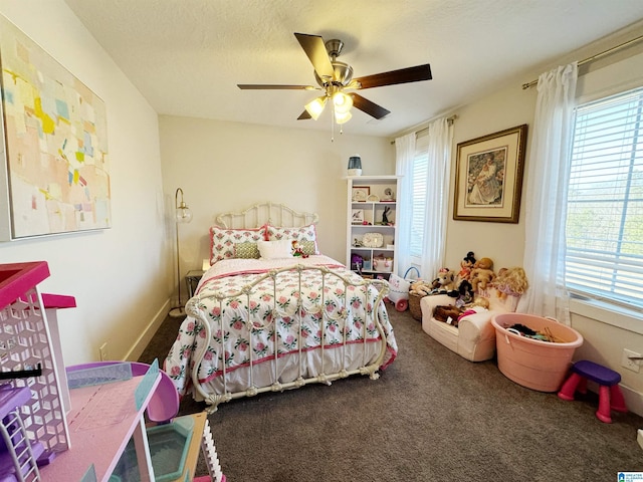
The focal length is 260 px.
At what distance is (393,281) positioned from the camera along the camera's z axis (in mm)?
3578

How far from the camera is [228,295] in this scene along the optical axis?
1.68 m

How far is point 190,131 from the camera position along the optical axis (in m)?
3.31

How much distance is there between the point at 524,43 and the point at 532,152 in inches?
31.8

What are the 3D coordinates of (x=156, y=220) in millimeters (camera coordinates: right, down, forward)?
(-1898, -236, 2998)

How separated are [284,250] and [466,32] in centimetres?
250

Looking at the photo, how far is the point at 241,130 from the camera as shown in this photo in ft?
11.4

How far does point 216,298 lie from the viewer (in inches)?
64.6

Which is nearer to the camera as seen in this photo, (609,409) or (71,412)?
(71,412)

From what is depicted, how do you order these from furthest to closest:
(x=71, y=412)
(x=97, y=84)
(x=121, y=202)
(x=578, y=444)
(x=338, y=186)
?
(x=338, y=186)
(x=121, y=202)
(x=97, y=84)
(x=578, y=444)
(x=71, y=412)

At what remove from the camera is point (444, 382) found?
203cm

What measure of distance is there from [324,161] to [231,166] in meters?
1.32

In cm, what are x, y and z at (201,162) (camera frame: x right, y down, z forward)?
(-156, -102, 339)

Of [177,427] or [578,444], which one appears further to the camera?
[578,444]

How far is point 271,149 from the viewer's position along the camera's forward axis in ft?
11.9

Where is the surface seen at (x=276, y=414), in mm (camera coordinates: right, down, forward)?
(-290, 1126, 1696)

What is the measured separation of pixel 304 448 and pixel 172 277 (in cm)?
280

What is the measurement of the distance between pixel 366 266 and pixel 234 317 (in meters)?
2.56

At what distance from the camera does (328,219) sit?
4.04m

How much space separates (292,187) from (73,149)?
256cm

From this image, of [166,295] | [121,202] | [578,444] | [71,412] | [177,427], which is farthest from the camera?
[166,295]

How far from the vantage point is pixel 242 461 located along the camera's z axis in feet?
4.53

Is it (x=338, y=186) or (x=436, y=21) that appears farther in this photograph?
(x=338, y=186)
